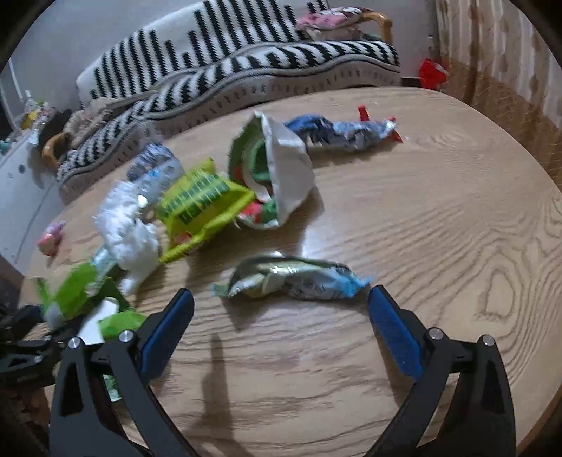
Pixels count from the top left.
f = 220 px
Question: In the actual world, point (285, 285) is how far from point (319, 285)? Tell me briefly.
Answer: The distance of point (285, 285) from point (319, 285) is about 0.8 in.

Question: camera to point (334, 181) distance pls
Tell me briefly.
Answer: The estimated depth of point (334, 181) from the camera is 7.3 in.

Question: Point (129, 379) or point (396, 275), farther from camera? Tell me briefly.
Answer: For point (129, 379) versus point (396, 275), the deeper object is point (396, 275).

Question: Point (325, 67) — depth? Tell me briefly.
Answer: In camera coordinates, point (325, 67) has a depth of 22.9 in.

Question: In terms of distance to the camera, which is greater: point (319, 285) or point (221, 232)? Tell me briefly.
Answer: Of point (319, 285) and point (221, 232), the more distant from the viewpoint is point (221, 232).

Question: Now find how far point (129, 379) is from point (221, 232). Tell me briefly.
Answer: Point (129, 379) lies at a distance from point (221, 232) of about 5.5 in.

